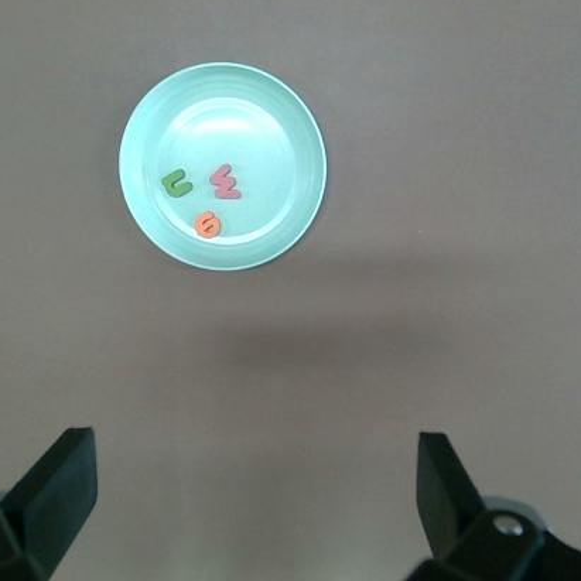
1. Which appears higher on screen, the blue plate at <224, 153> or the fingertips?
the blue plate at <224, 153>
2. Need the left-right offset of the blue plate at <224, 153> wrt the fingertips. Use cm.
5.8 to the left
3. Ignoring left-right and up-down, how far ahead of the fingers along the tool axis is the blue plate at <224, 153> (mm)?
394
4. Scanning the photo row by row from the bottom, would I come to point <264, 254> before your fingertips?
no
